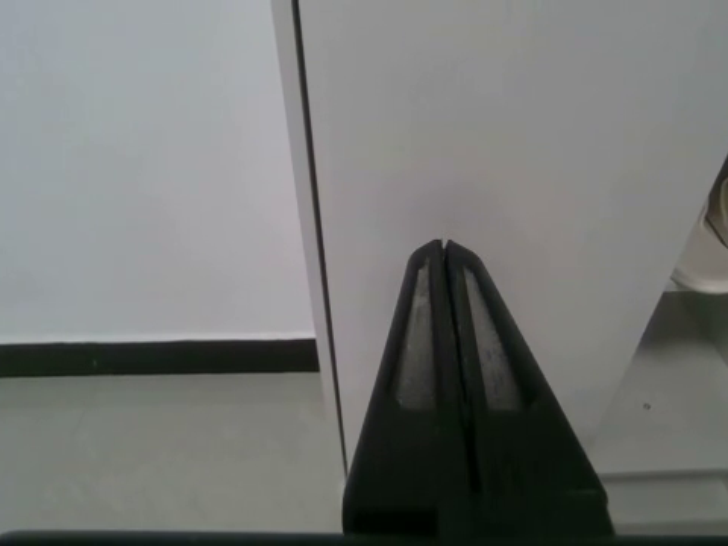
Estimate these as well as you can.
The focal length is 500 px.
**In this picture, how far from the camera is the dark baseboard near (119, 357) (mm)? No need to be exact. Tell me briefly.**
About 680 mm from the camera.

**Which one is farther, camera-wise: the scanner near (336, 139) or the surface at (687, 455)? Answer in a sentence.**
The camera can't see the scanner from here.

